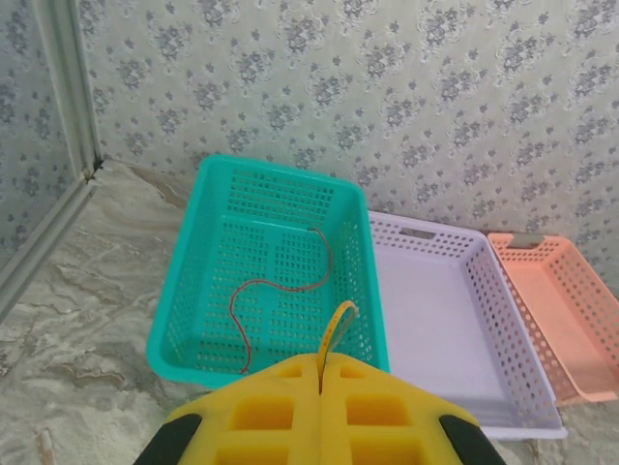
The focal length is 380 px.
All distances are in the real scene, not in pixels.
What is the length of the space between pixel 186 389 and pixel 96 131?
46.4cm

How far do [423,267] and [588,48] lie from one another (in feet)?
1.315

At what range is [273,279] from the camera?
0.590 metres

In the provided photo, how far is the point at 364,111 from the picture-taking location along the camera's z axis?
0.587m

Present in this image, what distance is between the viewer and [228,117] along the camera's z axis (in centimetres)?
61.1

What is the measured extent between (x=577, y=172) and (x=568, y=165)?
0.091ft

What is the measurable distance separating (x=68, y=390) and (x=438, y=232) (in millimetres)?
582

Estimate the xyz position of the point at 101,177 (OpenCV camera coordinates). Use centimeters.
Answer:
(-36.7, -9.5, 64.8)

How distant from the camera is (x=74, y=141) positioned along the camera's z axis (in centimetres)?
62.6

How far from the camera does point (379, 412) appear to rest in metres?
0.072

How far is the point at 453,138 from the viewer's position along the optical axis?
60.8cm

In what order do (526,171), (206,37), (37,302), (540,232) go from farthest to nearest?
(540,232), (526,171), (206,37), (37,302)

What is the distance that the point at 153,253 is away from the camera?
567mm

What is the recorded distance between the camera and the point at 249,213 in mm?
650

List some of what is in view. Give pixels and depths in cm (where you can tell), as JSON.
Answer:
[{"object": "teal basket", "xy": [180, 311], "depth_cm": 44.5}, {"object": "thin red-brown cable", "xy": [297, 290]}, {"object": "yellow cable", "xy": [338, 327]}]

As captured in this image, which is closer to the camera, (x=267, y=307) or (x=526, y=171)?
(x=267, y=307)

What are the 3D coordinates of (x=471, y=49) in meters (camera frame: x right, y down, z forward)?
(0.213, -0.248, 0.509)

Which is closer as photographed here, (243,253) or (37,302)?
(37,302)
